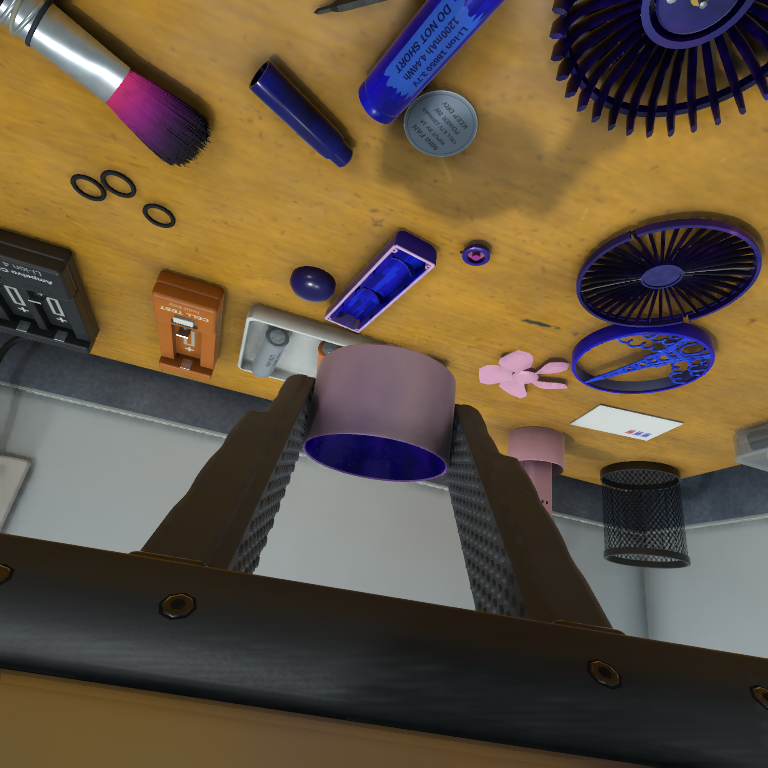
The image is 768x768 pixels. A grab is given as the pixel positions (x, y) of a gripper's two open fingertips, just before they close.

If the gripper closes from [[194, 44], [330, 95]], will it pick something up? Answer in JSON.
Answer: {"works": false, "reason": "slips"}

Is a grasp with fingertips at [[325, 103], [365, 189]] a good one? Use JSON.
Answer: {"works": false, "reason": "finger_hits_object"}

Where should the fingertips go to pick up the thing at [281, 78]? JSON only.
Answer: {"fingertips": [[285, 134], [333, 88]]}

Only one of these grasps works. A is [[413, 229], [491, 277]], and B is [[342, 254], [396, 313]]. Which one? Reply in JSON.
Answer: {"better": "B", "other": "finger_hits_object"}

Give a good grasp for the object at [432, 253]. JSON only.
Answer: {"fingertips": [[340, 266], [409, 298]]}

